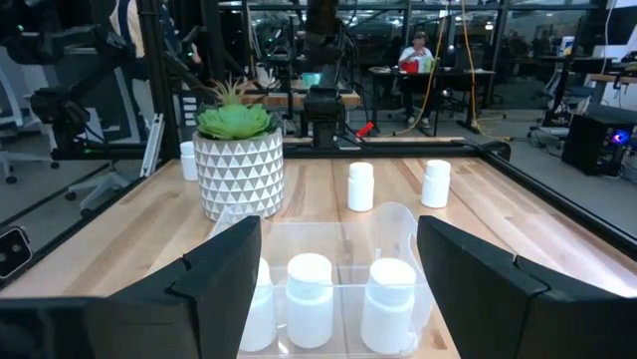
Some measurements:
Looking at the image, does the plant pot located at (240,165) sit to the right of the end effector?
no

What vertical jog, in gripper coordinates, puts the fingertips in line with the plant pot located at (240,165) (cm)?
8.0 down

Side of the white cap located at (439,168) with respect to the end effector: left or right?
right

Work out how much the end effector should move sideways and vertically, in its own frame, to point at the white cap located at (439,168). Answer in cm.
17.8 right, 10.4 down

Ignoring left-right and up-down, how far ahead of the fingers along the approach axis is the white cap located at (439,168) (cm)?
38.2

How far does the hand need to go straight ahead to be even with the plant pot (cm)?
32.2

